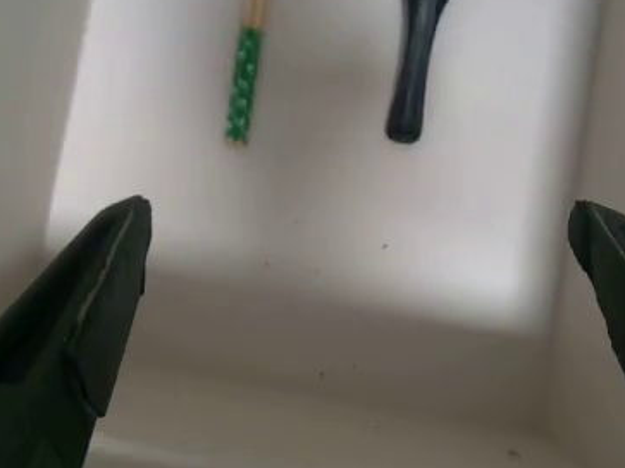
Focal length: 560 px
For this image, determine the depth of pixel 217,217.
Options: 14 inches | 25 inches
14 inches
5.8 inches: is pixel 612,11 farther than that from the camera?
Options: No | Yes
Yes
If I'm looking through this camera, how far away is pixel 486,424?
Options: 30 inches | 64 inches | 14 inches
14 inches
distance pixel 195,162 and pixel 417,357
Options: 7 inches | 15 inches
7 inches
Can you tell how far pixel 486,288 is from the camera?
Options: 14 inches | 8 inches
14 inches
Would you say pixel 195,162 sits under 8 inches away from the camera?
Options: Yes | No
No
